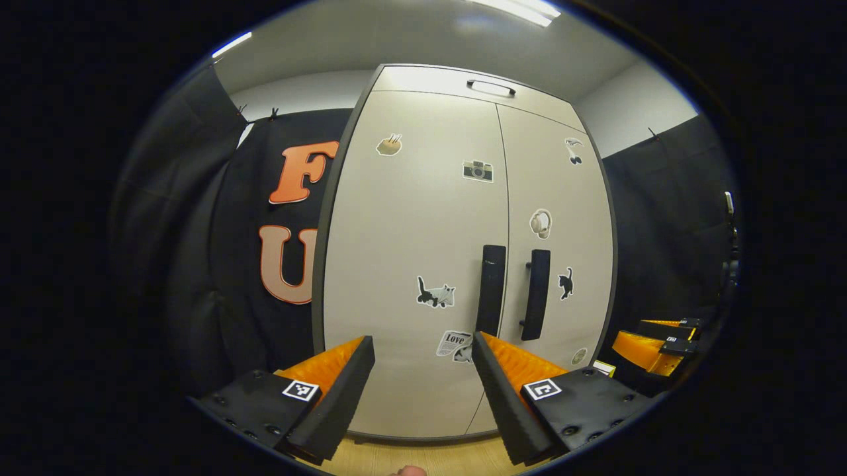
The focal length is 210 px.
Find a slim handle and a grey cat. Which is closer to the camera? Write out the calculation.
Slim handle: pixel (471, 83), depth ~ 34.3 cm
Grey cat: pixel (435, 294), depth ~ 29.1 cm
Compare the depths: 29.1 < 34.3
Closer: grey cat
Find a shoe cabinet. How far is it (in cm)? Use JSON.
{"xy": [423, 264], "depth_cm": 29.5}
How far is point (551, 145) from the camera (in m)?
0.329
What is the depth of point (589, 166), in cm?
33.6
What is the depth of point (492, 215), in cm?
30.9
